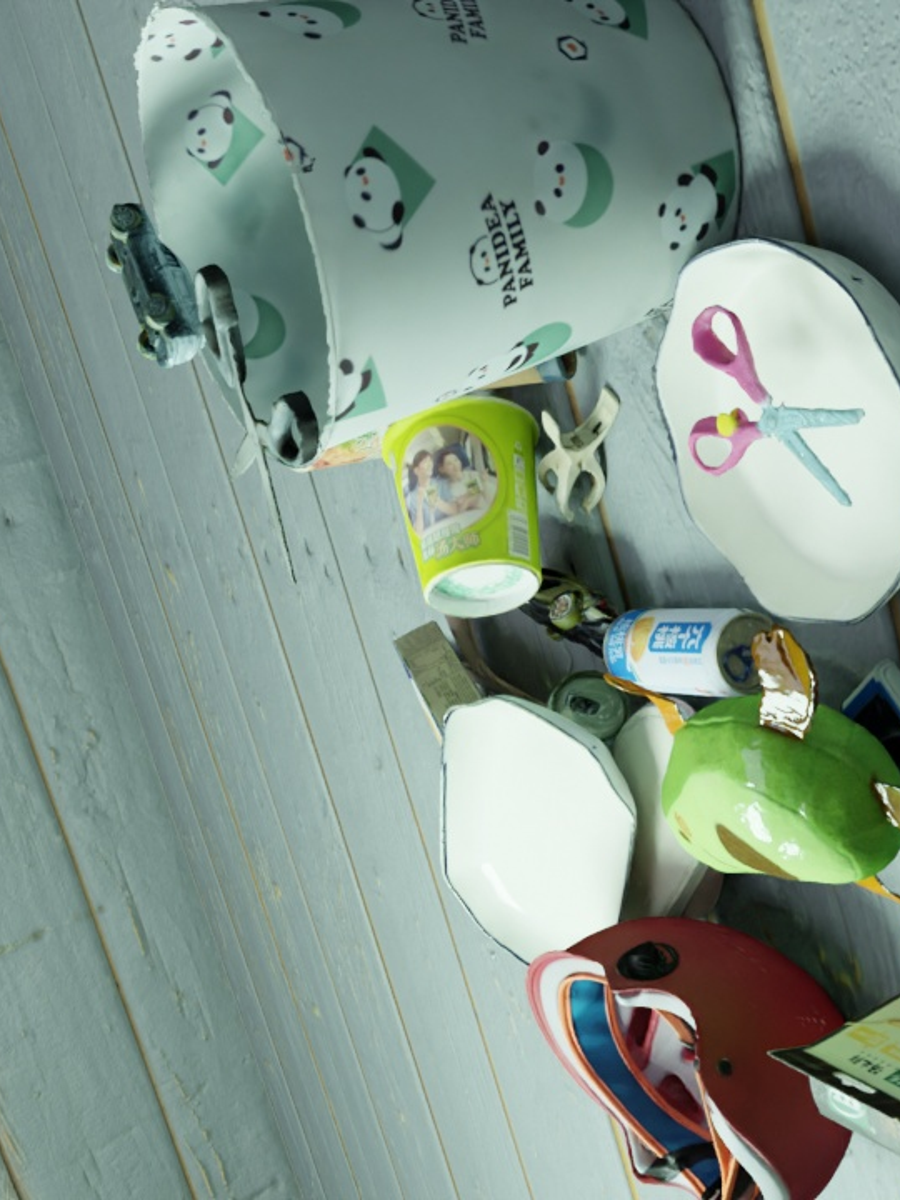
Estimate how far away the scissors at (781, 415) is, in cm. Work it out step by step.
Edges: (703, 310), (849, 505)
Physical span across the view ≈ 12.0 cm
Span in the image = √((849 − 703)² + (505 − 310)²) = 244 px
Focal length ≈ 1530 px
Depth = focal length × physical span / span in the image = 1530 × 12.0 / 244 = 75.2 cm
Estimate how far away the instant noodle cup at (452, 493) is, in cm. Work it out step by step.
Edges: (464, 396), (464, 619)
Physical span across the view ≈ 15.2 cm
Span in the image = 619 − 396 = 223 px
Depth = focal length × physical span / span in the image = 1530 × 15.2 / 223 = 104.3 cm
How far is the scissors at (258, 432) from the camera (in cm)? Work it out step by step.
Edges: (221, 268), (294, 582)
Physical span across the view ≈ 16.5 cm
Span in the image = √((294 − 221)² + (582 − 268)²) = 322 px
Depth = focal length × physical span / span in the image = 1530 × 16.5 / 322 = 78.4 cm
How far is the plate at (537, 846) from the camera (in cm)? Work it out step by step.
Edges: (527, 701), (528, 964)
Physical span across the view ≈ 18.6 cm
Span in the image = √((528 − 527)² + (964 − 701)²) = 263 px
Depth = focal length × physical span / span in the image = 1530 × 18.6 / 263 = 108.2 cm
